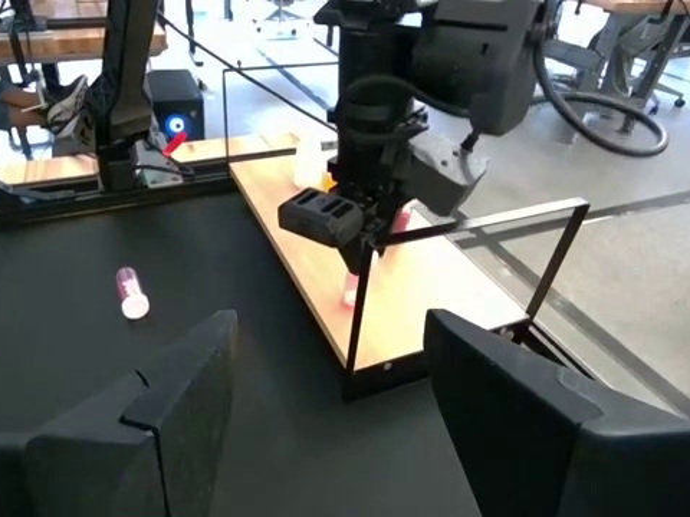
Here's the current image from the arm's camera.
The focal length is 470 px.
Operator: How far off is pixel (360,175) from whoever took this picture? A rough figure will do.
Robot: about 36 cm
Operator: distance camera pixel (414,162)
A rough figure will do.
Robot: about 35 cm
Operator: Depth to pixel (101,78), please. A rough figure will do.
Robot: about 53 cm
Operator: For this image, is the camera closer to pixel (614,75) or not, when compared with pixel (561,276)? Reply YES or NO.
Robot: NO
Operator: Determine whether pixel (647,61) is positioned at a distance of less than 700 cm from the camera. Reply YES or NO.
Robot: YES
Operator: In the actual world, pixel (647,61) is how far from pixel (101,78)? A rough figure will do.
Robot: about 363 cm
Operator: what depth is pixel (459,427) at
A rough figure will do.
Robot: about 9 cm
